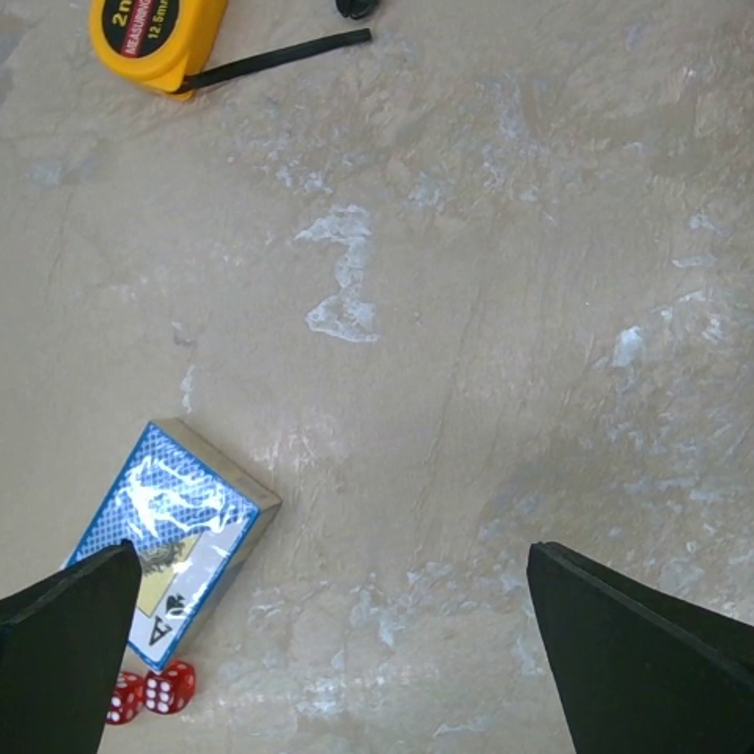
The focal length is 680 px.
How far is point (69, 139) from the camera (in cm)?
33.4
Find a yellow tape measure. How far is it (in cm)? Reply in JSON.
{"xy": [153, 35], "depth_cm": 29.5}
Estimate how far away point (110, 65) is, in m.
0.302
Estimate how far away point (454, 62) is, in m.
0.276
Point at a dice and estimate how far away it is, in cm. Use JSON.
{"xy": [172, 684], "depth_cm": 30.3}
